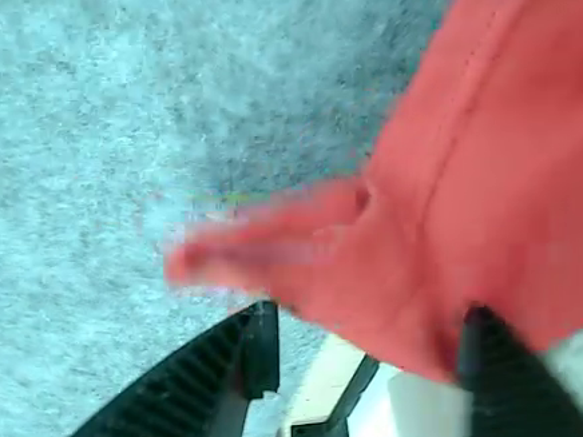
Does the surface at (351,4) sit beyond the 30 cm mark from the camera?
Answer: no
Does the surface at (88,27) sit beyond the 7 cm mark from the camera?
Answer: yes
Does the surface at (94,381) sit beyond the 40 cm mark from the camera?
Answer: no
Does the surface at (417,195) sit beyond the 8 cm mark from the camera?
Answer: yes
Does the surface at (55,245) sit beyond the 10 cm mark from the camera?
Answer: yes
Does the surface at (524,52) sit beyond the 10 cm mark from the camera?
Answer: yes
